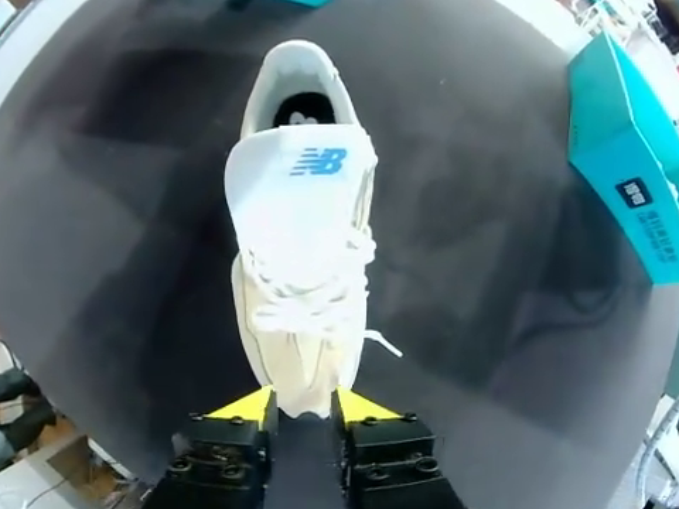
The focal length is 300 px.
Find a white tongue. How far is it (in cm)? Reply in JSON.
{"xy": [292, 176], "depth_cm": 13.2}
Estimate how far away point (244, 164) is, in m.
0.133
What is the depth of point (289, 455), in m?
0.263
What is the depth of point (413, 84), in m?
0.275
